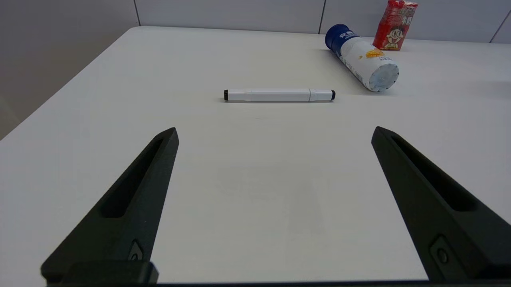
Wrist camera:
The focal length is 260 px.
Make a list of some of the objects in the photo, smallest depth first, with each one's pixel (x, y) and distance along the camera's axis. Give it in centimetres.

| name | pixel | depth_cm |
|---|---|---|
| white marker pen | [240, 95] | 33.6 |
| white and blue bottle | [377, 71] | 35.4 |
| red drink carton | [393, 26] | 49.3 |

